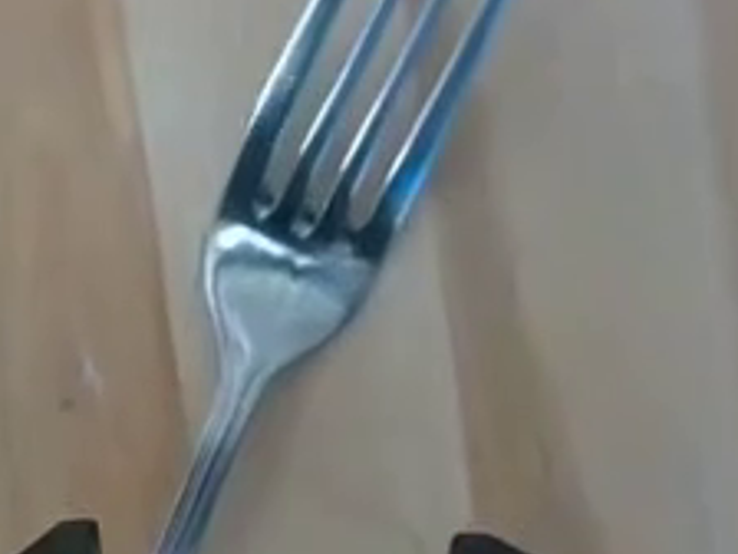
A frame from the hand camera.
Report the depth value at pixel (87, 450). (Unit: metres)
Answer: 0.164 m.
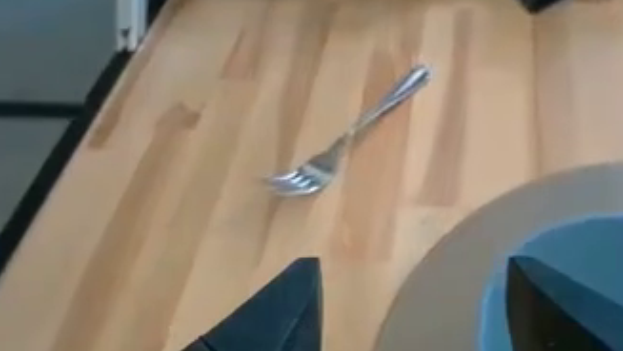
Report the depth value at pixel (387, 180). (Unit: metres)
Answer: 0.449 m.
